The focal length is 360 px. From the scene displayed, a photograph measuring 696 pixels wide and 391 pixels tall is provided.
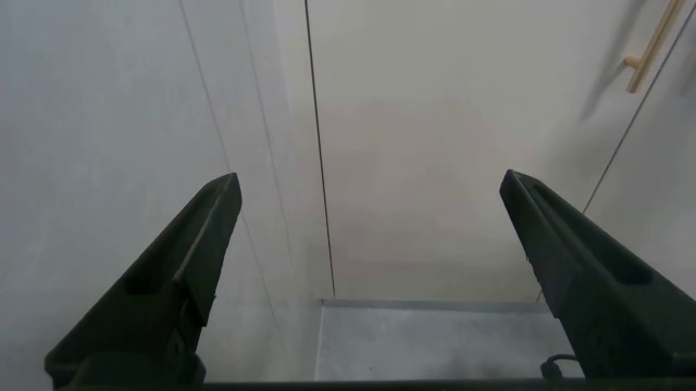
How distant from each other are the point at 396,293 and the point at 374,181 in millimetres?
294

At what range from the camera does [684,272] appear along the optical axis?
686 millimetres

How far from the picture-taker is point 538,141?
0.494m

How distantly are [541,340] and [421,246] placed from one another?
39.6 cm

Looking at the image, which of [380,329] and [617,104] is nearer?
[617,104]

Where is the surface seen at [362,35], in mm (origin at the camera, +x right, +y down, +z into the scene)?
(20, -192, 409)

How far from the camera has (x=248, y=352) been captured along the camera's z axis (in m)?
0.330

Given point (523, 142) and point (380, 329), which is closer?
point (523, 142)

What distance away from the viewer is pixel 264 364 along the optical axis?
378 mm

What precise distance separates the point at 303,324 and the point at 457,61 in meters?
0.454

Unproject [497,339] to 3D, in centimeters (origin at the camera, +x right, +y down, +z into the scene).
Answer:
(33.1, 30.3, 76.7)

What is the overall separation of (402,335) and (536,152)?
1.561 feet

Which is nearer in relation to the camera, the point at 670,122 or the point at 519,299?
the point at 670,122

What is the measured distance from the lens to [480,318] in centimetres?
80.6

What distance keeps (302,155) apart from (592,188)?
450mm

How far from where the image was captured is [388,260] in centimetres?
65.1

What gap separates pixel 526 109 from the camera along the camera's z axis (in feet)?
1.517

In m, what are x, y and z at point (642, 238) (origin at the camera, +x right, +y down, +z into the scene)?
(0.528, 0.067, 0.621)

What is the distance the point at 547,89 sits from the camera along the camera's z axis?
445mm

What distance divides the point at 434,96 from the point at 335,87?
12.7cm

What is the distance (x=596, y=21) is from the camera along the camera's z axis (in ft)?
1.290
